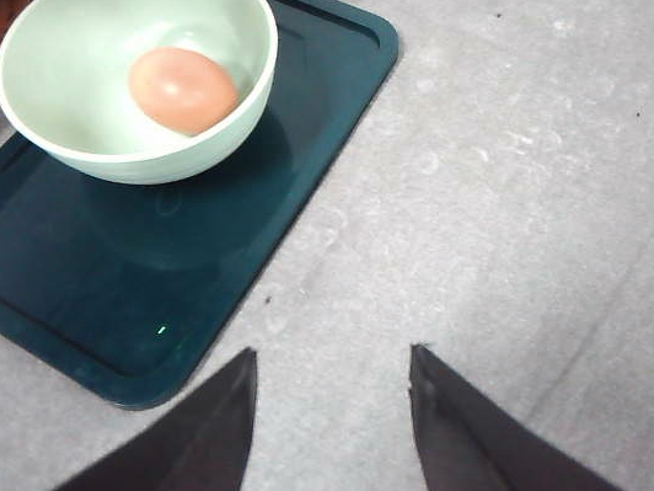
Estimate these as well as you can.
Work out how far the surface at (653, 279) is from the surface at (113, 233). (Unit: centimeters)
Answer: roughly 27.3 centimeters
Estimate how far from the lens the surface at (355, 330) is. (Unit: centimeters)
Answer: roughly 26.8 centimeters
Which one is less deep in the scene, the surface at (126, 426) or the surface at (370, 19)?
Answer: the surface at (126, 426)
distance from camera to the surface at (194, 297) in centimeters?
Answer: roughly 27.1 centimeters
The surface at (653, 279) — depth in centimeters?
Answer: roughly 27.7 centimeters
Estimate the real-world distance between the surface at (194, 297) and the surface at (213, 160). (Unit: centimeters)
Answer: roughly 6.7 centimeters
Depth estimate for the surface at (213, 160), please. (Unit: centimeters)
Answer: roughly 26.6 centimeters
